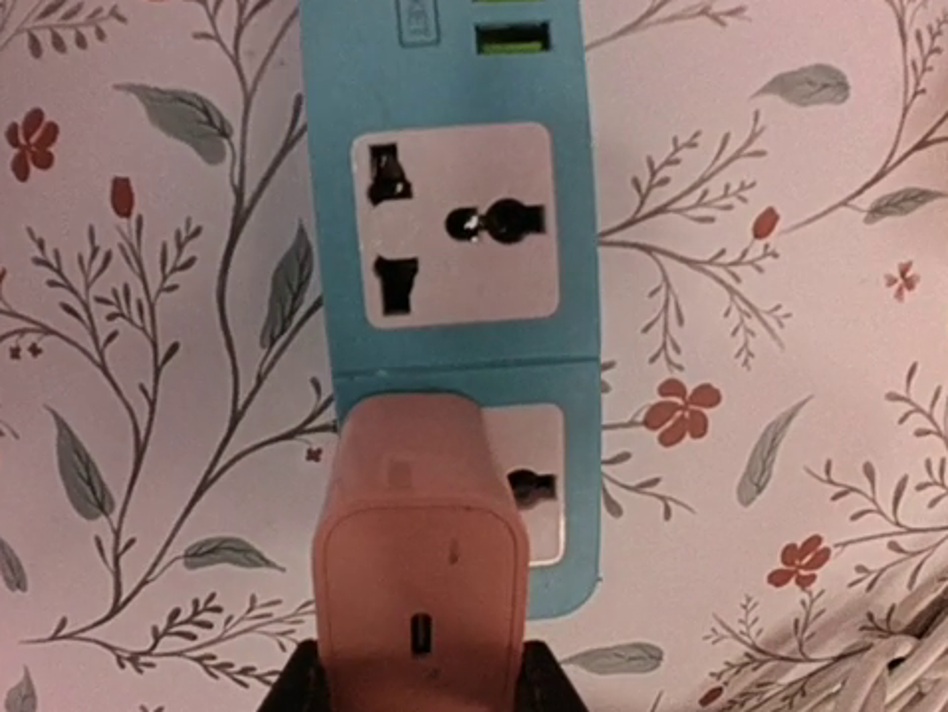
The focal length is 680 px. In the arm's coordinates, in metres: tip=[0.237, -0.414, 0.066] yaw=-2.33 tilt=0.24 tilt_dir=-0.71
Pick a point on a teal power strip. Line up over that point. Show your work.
Teal power strip: pixel (447, 157)
Going straight down, the gripper lands at: (423, 674)
Gap right in the image ≈ 0.003 m
Gap up in the image ≈ 0.076 m
Image right, in the arm's axes = (cos(yaw), sin(yaw)) = (cos(-2.33), sin(-2.33)) = (-0.688, -0.725)
Image up, in the arm's axes = (-sin(yaw), cos(yaw)) = (0.725, -0.688)
Move = gap right · image right + gap up · image up = 0.003 · (-0.688, -0.725) + 0.076 · (0.725, -0.688) = (0.053, -0.054) m
New position = tip + move = (0.237, -0.414) + (0.053, -0.054) = (0.290, -0.468) m
Distance to move = √(0.053² + (-0.054)²) = 0.076 m
Lined up before moving (within 0.02 m)? 0.076 ≥ 0.02, so no
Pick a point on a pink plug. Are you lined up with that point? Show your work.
Pink plug: pixel (423, 593)
Going straight down, the gripper lands at: (423, 674)
Gap right in the image ≈ 0.000 m
Gap up in the image ≈ 0.022 m
Image right, in the arm's axes = (cos(yaw), sin(yaw)) = (cos(-2.33), sin(-2.33)) = (-0.688, -0.725)
Image up, in the arm's axes = (-sin(yaw), cos(yaw)) = (0.725, -0.688)
Move = gap right · image right + gap up · image up = 0.000 · (-0.688, -0.725) + 0.022 · (0.725, -0.688) = (0.016, -0.015) m
New position = tip + move = (0.237, -0.414) + (0.016, -0.015) = (0.253, -0.429) m
Distance to move = √(0.016² + (-0.015)²) = 0.022 m
Lined up (within 0.02 m)? 0.022 ≥ 0.02, so no
